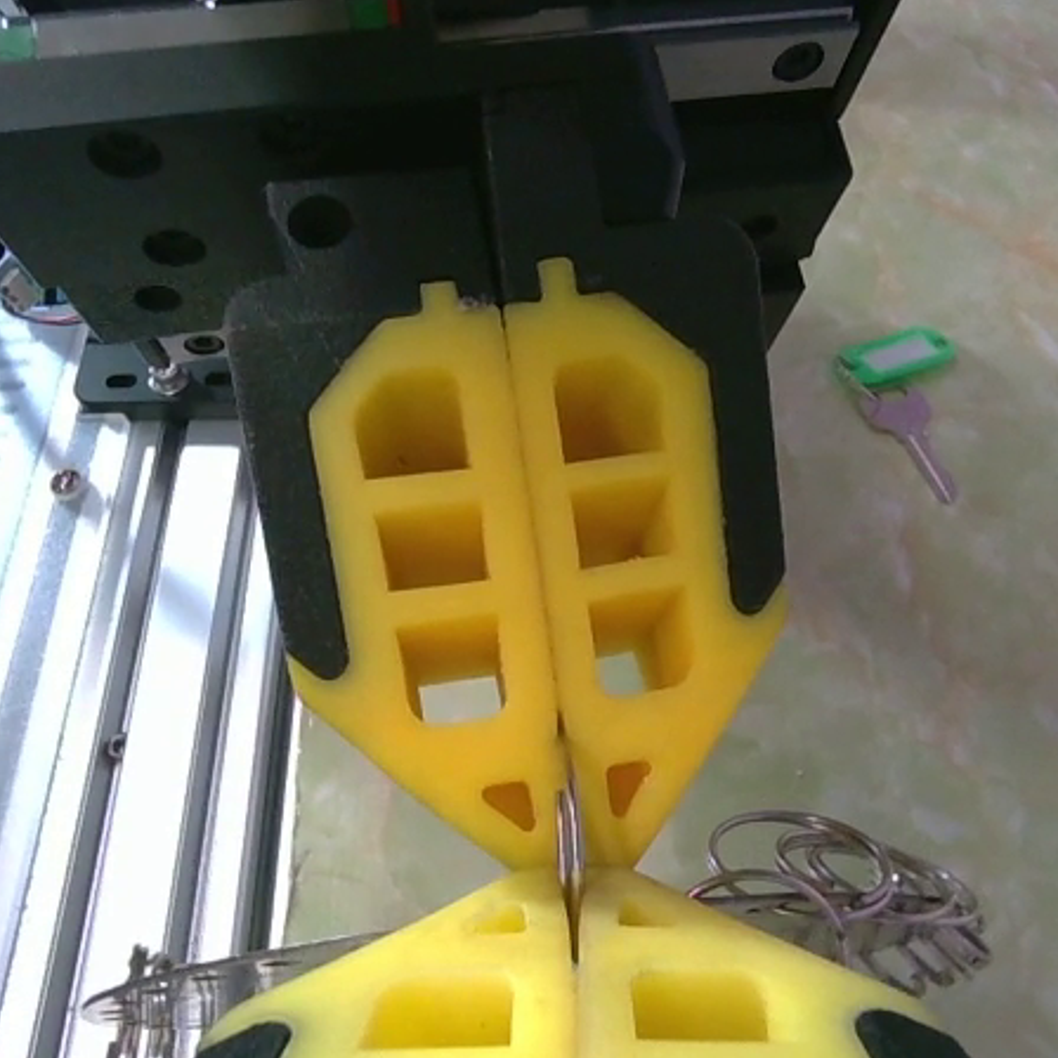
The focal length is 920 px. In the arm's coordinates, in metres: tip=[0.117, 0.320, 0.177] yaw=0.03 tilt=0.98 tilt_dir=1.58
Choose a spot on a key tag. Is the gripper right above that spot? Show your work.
Key tag: pixel (896, 357)
Where the gripper would land: (554, 1039)
Error right in the image ≈ 0.129 m
Error up in the image ≈ 0.220 m
Image right, in the arm's axes = (cos(yaw), sin(yaw)) = (cos(0.03), sin(0.03)) = (1.000, 0.030)
Image up, in the arm's axes = (-sin(yaw), cos(yaw)) = (-0.030, 1.000)
Move = error right × image right + error up × image up = 0.129 × (1.000, 0.030) + 0.220 × (-0.030, 1.000) = (0.122, 0.224) m
Goal = tip + move = (0.117, 0.320) + (0.122, 0.224) = (0.239, 0.544) m
Length of the move = √(0.122² + 0.224²) = 0.255 m
Lined up (within 0.02 m)? 0.255 ≥ 0.02, so no
